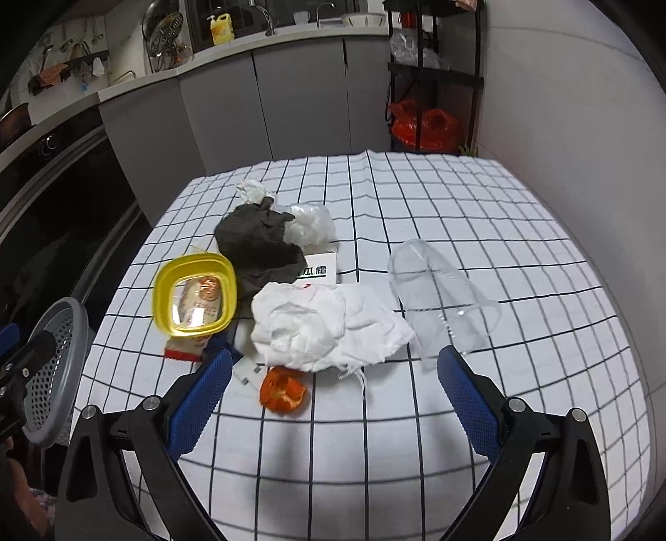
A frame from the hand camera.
Distance from camera: which is greater, the point at <238, 110> or the point at <198, 450>?
The point at <238, 110>.

Depth-wise, which is further back, the checked tablecloth at <479, 217> or the point at <187, 350>?
The checked tablecloth.

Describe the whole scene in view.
A table with a white and black checked covering stands in a kitchen, with a pile of mixed items on it, including crumpled white and dark grey material, a yellow-rimmed container, a clear plastic cup and a small orange object. Two dark gripper fingers with blue pads reach in from the bottom of the view. Behind the table are grey cabinets, a light countertop and a black shelf rack holding a red bag.

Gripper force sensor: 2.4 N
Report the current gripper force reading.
The gripper force reading is 2.4 N.

Is the point at <505, 375> less than 40 centimetres from the camera?
Yes.

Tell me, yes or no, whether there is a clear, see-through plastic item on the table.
Yes, there is a clear plastic item on the table.

